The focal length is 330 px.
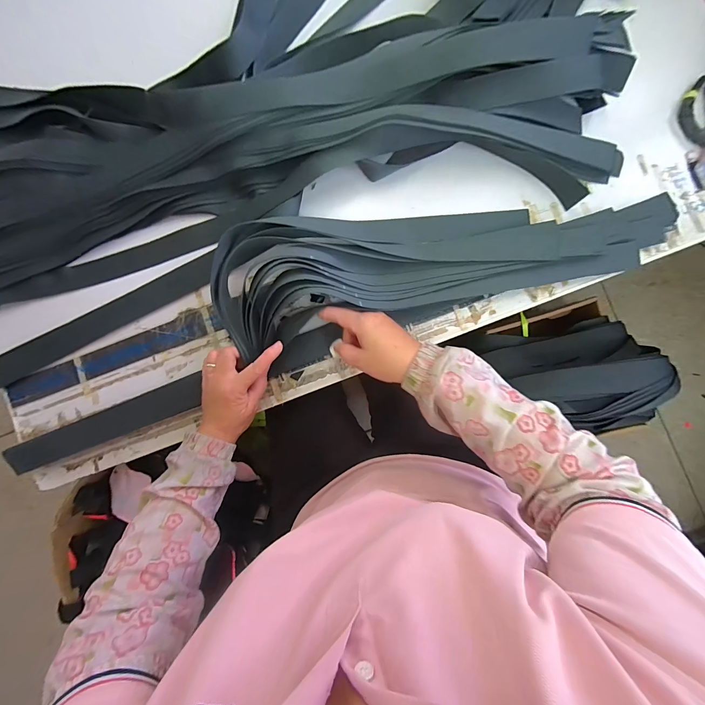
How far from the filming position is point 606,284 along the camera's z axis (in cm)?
115.1

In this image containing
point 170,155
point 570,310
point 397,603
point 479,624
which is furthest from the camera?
point 570,310

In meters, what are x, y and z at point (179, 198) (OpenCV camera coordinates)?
(-0.250, -0.222, 0.474)

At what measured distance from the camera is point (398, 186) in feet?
1.60

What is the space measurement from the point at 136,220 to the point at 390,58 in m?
0.41

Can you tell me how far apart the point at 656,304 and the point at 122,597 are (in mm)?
1551

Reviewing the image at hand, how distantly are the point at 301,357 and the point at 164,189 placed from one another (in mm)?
305

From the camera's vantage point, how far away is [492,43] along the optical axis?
1.323 feet

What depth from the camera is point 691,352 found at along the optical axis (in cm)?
113.7

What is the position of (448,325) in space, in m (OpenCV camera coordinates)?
(0.139, -0.039, 0.475)

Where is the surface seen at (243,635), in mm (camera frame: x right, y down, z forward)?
(-79, 205, 238)

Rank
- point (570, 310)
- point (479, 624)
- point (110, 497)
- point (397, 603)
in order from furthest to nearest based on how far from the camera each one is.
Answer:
point (570, 310), point (110, 497), point (397, 603), point (479, 624)

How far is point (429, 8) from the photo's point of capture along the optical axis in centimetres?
47.6

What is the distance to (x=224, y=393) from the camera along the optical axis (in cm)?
40.3

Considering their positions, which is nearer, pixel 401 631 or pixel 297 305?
pixel 401 631

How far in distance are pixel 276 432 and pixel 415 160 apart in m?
0.48

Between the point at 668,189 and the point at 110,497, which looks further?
the point at 110,497

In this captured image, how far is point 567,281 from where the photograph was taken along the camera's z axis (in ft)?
1.51

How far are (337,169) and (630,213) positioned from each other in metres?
0.41

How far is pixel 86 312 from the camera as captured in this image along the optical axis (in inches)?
19.17

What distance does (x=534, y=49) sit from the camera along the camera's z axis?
0.40m

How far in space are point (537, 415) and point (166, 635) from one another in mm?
402

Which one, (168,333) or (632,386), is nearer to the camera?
(168,333)
